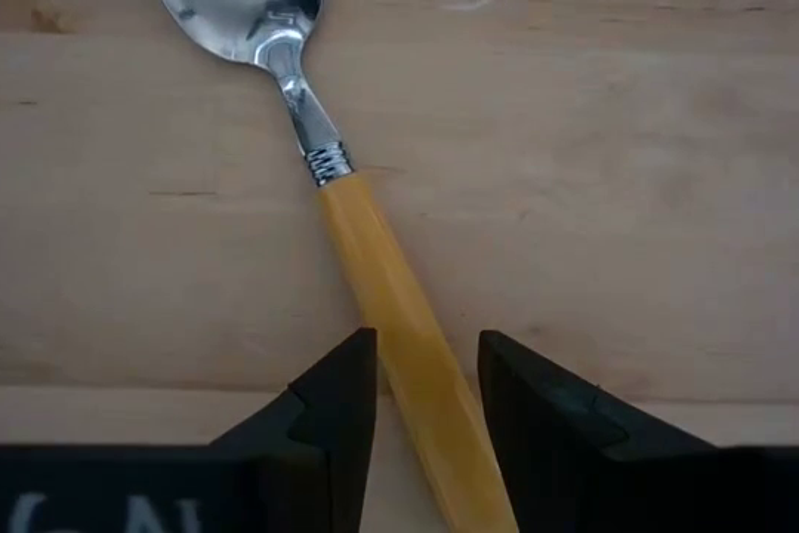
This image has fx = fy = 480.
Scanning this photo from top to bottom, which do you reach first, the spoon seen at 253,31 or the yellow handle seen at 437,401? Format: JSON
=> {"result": "the spoon"}
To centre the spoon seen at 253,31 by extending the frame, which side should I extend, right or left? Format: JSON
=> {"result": "left"}
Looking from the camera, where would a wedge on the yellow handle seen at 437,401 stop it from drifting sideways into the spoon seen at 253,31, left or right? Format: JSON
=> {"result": "left"}
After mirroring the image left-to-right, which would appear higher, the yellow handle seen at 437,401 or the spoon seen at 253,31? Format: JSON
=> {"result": "the spoon"}
